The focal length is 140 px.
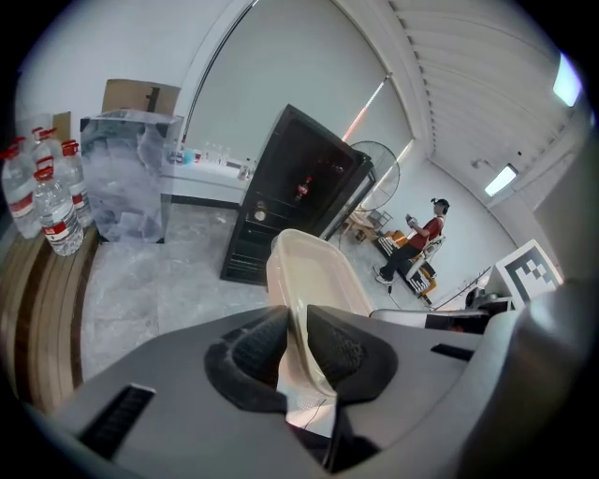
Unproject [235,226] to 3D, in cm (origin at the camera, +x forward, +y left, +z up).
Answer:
(69.2, 33.6, 5.3)

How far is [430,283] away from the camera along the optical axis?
2993 mm

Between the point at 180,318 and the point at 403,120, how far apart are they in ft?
13.858

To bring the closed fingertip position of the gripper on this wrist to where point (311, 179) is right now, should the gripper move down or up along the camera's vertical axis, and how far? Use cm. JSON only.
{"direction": "up", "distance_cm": 38.9}

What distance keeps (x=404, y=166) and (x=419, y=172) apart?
2.377 feet

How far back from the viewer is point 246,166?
135.4 cm

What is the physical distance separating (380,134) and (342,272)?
10.008 feet

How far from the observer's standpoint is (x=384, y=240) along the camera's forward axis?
3.708 metres

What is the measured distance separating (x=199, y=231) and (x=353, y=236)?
3135mm

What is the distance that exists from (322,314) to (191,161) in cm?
175.2

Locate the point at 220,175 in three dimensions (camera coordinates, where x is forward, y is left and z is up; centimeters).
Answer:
(129.3, 83.2, 64.1)

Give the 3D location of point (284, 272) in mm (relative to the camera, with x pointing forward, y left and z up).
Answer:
(130, 15, -33)

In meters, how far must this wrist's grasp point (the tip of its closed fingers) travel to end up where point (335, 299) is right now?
0.078

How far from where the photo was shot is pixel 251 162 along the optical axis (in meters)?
1.338

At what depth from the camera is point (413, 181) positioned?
3380 mm

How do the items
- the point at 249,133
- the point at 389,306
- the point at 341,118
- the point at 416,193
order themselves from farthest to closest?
1. the point at 416,193
2. the point at 389,306
3. the point at 341,118
4. the point at 249,133

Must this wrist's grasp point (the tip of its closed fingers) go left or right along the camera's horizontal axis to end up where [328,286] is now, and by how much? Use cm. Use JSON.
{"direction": "right", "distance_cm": 2.9}

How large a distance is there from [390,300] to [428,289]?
1.981 meters

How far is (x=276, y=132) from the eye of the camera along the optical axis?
0.451 meters

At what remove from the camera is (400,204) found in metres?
3.747

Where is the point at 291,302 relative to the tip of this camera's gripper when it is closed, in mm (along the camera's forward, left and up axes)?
(3, 16, -2)

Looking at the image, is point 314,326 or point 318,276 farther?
point 318,276

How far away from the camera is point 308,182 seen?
2.596 feet

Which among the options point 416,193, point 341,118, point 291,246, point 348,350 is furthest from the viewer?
point 416,193

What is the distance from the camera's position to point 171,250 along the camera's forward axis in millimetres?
899

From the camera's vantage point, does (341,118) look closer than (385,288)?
Yes

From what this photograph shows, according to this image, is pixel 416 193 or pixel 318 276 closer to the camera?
pixel 318 276
